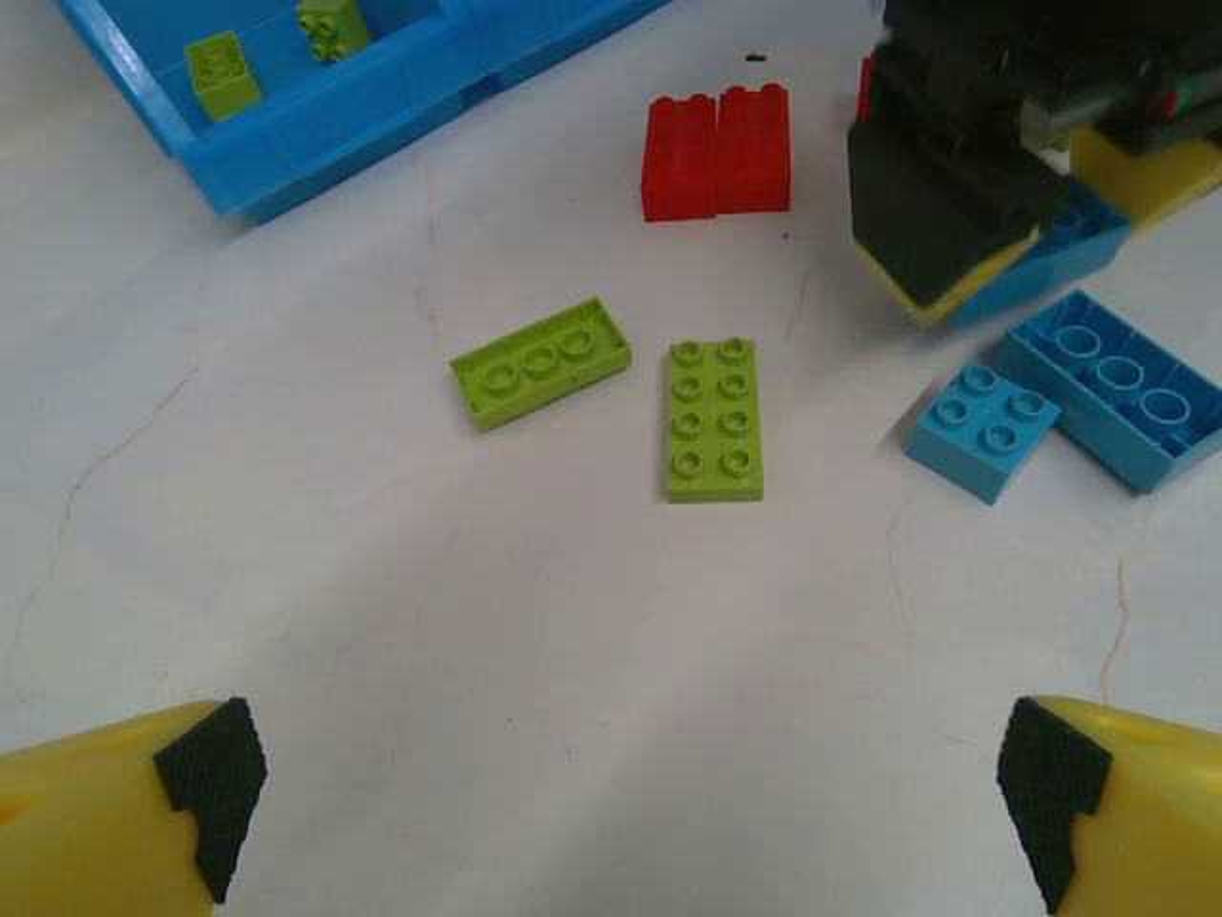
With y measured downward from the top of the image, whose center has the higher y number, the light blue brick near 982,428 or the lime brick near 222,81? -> the light blue brick
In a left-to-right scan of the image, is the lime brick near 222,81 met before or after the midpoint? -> before
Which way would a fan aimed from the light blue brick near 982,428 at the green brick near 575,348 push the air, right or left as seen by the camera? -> left
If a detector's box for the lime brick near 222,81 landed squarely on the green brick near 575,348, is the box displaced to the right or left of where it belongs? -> right
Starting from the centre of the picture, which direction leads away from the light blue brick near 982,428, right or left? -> left
